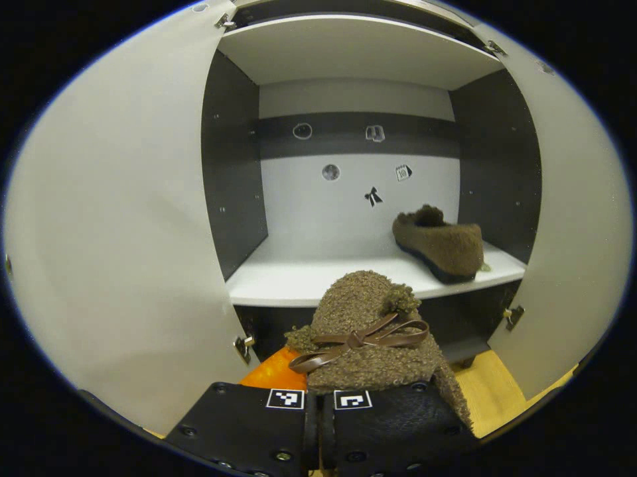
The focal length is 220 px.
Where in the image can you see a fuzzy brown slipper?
(368, 331)

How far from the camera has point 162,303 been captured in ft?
0.408

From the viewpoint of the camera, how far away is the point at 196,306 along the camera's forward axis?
0.552ft

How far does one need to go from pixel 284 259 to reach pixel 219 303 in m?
0.164

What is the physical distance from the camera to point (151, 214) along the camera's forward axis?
121 mm

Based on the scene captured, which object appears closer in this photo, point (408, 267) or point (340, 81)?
point (408, 267)

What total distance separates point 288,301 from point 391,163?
402 mm

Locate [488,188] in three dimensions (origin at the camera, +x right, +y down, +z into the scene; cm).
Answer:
(35.4, -12.1, 32.7)

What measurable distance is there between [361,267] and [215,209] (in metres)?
0.230

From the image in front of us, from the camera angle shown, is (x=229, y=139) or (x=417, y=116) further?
(x=417, y=116)

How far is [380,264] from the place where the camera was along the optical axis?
1.049ft

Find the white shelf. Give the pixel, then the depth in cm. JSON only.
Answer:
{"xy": [295, 281], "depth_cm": 28.3}

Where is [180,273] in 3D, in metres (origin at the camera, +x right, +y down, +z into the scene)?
(-0.120, 0.034, 0.154)

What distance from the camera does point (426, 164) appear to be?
0.439 meters

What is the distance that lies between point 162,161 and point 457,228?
0.318m

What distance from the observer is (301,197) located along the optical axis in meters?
0.477

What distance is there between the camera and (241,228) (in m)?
0.349

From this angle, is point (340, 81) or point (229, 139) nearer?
point (229, 139)

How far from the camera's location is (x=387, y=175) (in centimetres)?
45.3
